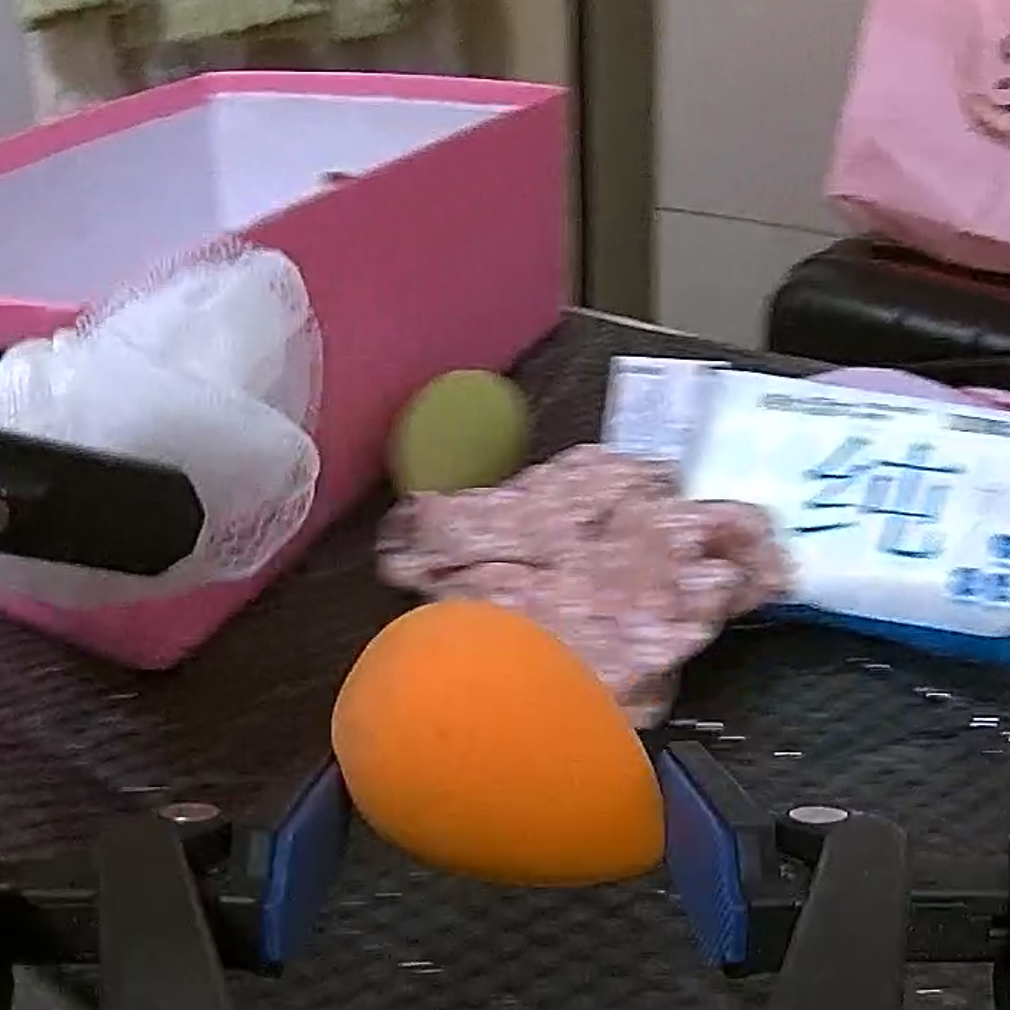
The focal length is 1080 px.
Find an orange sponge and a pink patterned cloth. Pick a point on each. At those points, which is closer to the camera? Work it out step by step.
Orange sponge: pixel (485, 750), depth ≈ 13.6 cm
Pink patterned cloth: pixel (589, 541), depth ≈ 27.4 cm
Comparison: 13.6 < 27.4
Answer: orange sponge
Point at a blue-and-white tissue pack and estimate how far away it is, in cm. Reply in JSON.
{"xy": [925, 522], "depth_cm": 28.0}
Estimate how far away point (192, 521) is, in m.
0.16
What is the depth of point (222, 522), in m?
0.18
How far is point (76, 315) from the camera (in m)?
0.23
